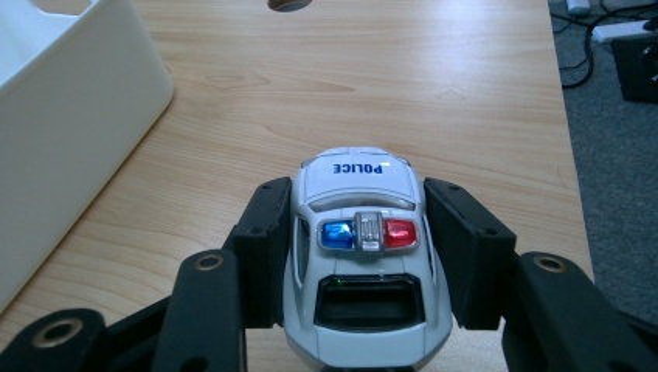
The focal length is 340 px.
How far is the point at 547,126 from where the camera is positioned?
22.9 centimetres

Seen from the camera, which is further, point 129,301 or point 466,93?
point 466,93

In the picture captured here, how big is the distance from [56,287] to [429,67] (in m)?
0.299

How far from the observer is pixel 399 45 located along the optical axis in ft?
0.966

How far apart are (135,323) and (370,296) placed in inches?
1.86

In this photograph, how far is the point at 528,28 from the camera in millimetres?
291

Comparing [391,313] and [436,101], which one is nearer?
[391,313]

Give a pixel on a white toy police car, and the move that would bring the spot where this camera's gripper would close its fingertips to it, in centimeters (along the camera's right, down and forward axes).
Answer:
[360,256], offset (-0.1, 1.0, -3.4)

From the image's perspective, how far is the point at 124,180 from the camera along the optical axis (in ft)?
0.785

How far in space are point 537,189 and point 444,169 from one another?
55 mm

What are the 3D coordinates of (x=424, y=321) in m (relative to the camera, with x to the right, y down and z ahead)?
(0.021, 0.029, 0.072)

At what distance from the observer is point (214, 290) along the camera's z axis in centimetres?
5.9

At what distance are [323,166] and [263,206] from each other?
2.1 cm

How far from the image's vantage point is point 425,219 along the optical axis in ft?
0.295

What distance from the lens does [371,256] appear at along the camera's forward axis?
78mm

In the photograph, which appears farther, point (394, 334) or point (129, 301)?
point (129, 301)

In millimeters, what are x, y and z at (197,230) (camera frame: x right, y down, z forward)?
(-81, 28, 210)

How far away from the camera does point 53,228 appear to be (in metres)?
0.203
